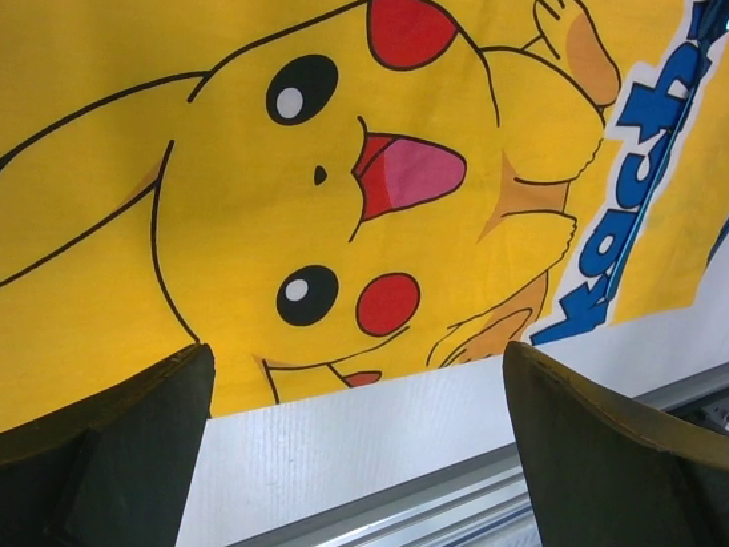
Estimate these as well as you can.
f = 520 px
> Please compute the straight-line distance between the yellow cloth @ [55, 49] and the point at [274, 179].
3.1 inches
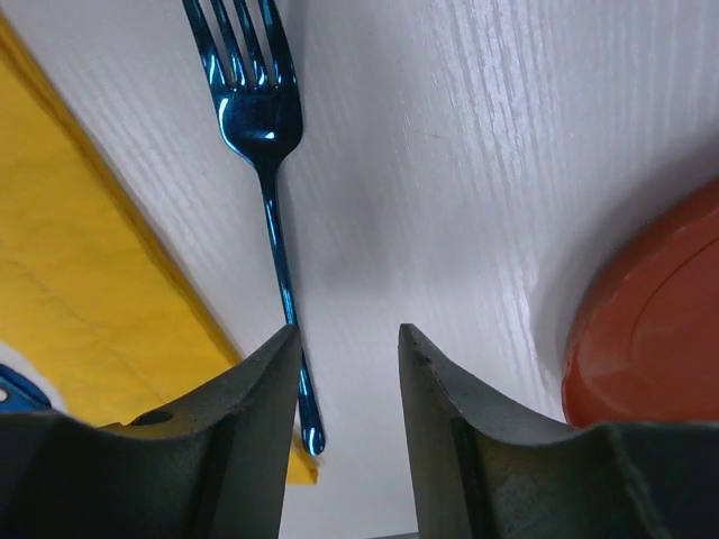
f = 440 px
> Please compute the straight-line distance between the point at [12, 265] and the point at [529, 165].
6.9 inches
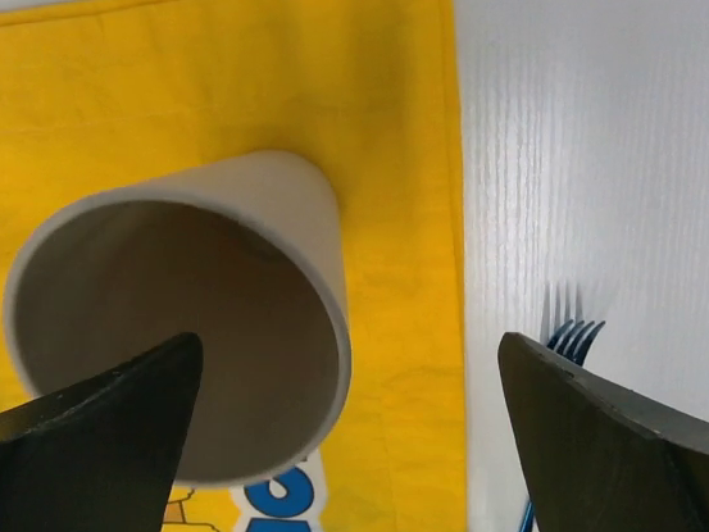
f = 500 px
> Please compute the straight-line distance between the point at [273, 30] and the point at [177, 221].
3.6 inches
